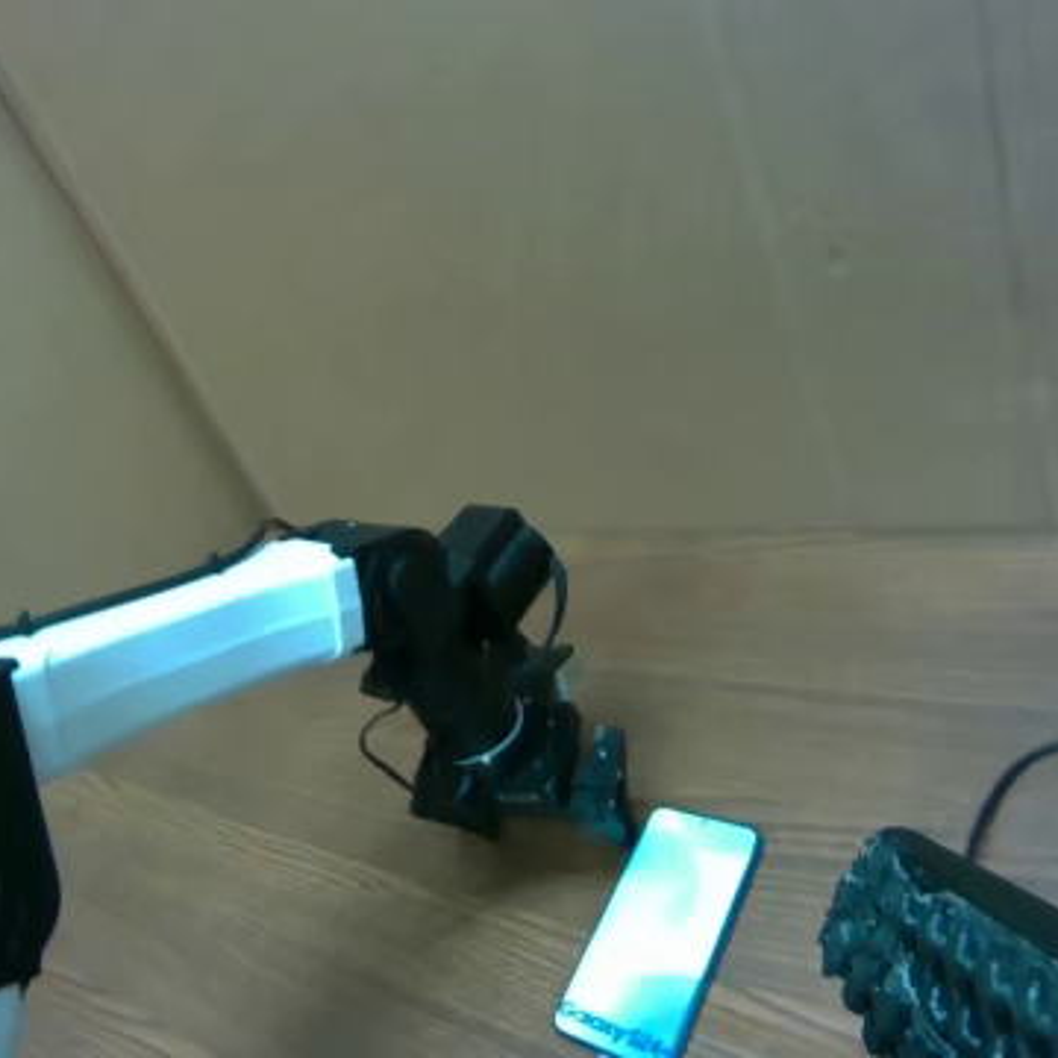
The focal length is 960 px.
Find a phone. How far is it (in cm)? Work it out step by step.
Position in the image: (650, 956)
Edges: (607, 911), (718, 956)
Apparent size = √((718 - 607)² + (956 - 911)²) = 120 px
True size ≈ 7.1 cm
Depth = focal length · true size / apparent size = 960 · 7.1 / 120 = 56.8 cm
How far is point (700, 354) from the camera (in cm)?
72.0
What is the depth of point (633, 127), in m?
0.63
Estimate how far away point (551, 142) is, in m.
0.67
